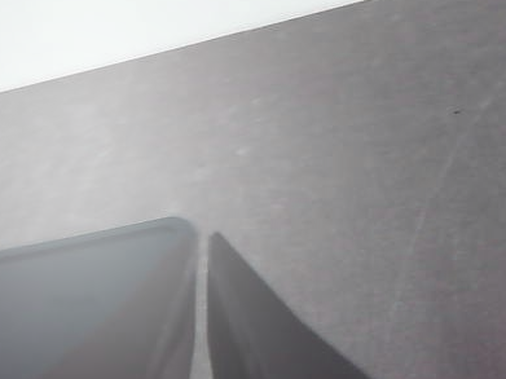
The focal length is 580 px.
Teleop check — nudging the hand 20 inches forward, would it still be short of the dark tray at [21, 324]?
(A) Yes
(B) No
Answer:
(B) No
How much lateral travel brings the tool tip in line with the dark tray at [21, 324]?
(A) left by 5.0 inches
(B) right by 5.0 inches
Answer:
(A) left by 5.0 inches
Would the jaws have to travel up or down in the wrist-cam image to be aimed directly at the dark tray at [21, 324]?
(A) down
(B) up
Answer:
(A) down
